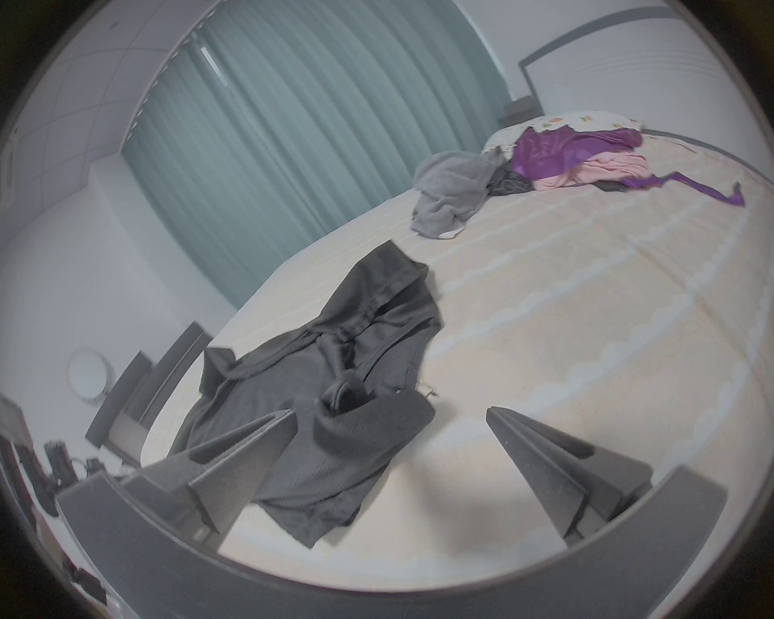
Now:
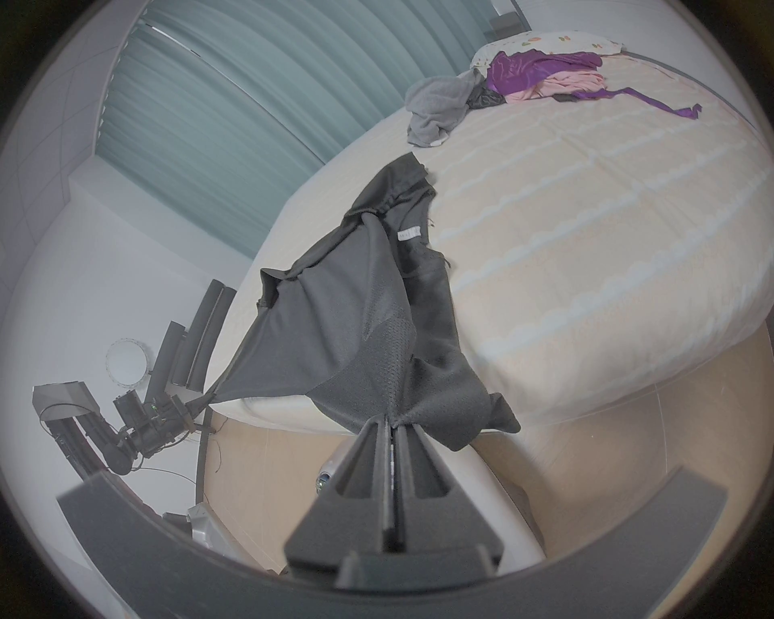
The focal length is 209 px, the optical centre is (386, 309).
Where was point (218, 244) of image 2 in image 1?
[208, 287]
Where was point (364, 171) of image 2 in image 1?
[356, 254]
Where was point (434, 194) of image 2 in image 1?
[439, 325]
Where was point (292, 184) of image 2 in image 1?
[291, 247]
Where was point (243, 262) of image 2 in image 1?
[227, 313]
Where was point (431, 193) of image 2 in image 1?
[433, 323]
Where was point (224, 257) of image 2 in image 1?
[210, 302]
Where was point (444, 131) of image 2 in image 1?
[458, 220]
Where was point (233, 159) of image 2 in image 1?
[240, 207]
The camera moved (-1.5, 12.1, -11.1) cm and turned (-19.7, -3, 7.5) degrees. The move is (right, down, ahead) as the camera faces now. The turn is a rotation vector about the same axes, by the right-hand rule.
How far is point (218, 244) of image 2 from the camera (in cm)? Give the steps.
Same point in image 1: (208, 287)
Lens distortion: too large to triangulate
Estimated depth ≈ 201.6 cm
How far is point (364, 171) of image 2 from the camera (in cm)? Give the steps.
Same point in image 1: (356, 254)
Lens distortion: too large to triangulate
Estimated depth ≈ 56.0 cm
